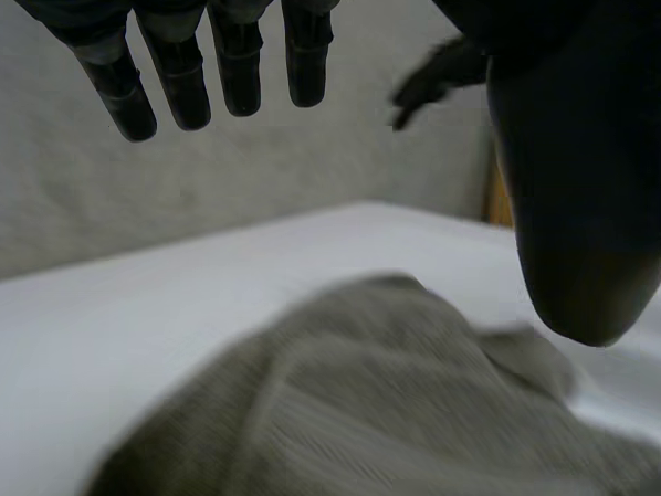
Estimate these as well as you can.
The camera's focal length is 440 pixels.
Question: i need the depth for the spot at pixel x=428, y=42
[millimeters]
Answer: That's 1010 mm.

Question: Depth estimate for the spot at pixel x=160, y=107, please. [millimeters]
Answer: 651 mm.

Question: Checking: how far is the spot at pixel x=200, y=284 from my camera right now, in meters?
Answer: I'd say 0.554 m.

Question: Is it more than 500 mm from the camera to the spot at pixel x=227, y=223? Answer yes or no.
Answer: yes

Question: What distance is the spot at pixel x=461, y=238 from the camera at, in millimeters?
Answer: It's 752 mm away.

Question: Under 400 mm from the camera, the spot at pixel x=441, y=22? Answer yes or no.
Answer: no

